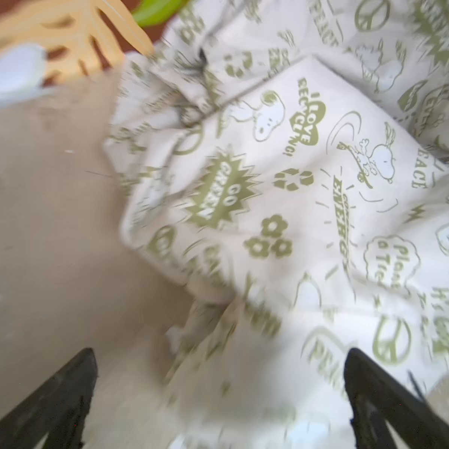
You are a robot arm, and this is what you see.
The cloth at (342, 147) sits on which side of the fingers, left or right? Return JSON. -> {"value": "right"}
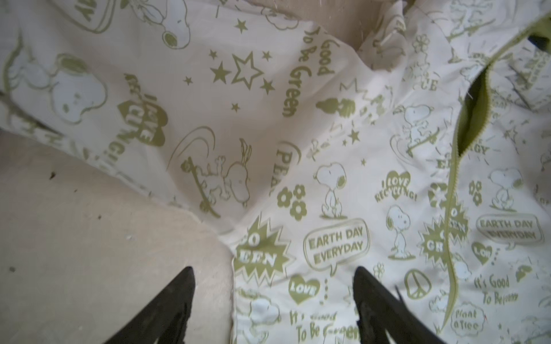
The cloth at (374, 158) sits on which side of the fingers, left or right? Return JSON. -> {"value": "right"}
